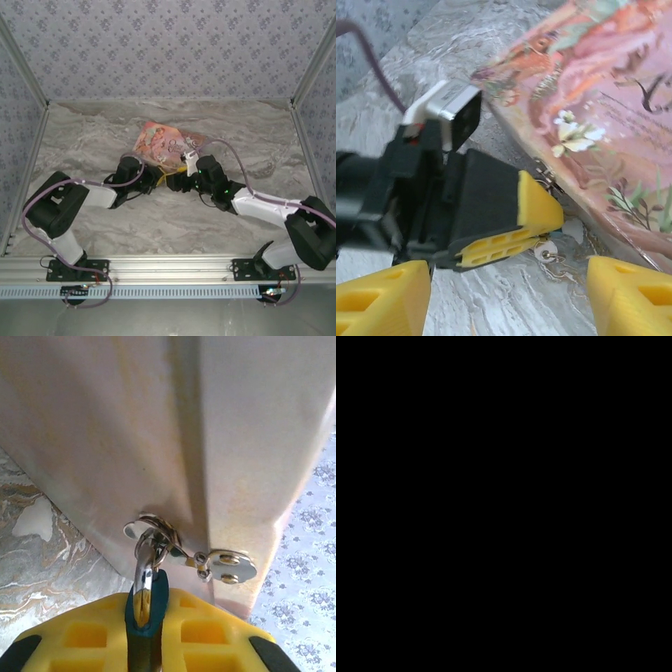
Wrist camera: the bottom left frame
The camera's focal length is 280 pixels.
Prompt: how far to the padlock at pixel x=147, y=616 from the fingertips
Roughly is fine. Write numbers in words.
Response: Twenty-one millimetres

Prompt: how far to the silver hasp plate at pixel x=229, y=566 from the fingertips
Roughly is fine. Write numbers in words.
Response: Thirty-seven millimetres

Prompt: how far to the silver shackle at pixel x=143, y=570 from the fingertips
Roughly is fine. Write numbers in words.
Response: Twenty-seven millimetres

